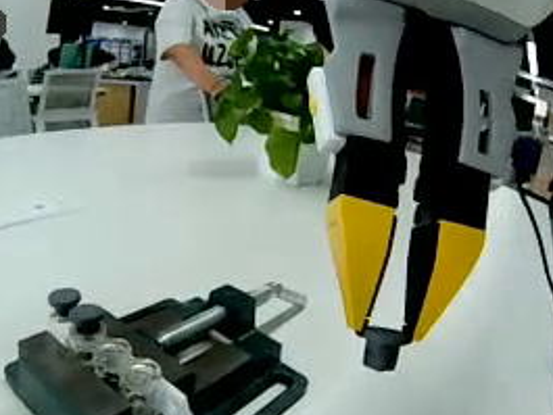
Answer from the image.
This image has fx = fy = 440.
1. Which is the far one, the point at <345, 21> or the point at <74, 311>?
The point at <74, 311>.
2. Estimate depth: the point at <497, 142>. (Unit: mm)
160 mm.
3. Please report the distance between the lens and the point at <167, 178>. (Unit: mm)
749 mm.
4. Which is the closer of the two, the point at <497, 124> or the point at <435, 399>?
The point at <497, 124>.
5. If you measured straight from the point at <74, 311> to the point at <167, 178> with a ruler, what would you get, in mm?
558 mm.
